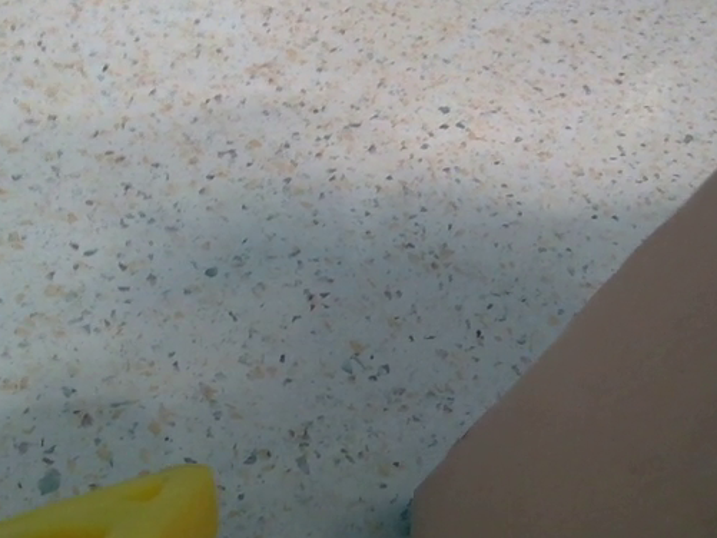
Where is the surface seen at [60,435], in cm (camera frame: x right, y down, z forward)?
(-6.6, 3.7, 12.2)

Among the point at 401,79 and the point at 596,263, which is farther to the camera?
the point at 401,79

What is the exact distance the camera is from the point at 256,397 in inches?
5.35

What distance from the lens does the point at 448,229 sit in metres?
0.18

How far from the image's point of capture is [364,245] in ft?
0.55

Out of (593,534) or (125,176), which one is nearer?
(593,534)

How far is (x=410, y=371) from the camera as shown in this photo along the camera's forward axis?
0.488ft

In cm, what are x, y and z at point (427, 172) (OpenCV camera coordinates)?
(2.3, -3.3, 19.0)

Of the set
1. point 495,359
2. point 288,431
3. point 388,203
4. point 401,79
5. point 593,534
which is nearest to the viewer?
point 593,534

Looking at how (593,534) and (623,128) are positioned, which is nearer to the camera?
(593,534)

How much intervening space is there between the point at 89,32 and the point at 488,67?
150 mm

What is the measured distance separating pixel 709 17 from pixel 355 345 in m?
0.28

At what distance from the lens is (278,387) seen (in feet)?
0.46

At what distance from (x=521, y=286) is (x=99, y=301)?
12.1 cm

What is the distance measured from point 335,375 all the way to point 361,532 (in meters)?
0.04

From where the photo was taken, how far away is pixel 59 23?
0.19m

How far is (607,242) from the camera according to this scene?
7.51 inches

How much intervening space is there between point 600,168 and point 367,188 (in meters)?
0.09

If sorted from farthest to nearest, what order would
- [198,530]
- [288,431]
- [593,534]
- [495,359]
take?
[495,359], [288,431], [198,530], [593,534]

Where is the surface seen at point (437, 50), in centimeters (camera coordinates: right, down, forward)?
(3.2, -8.9, 23.0)

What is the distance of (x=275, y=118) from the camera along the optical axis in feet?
0.62

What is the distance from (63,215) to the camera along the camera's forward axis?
0.15m

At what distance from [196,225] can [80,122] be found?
5.2cm
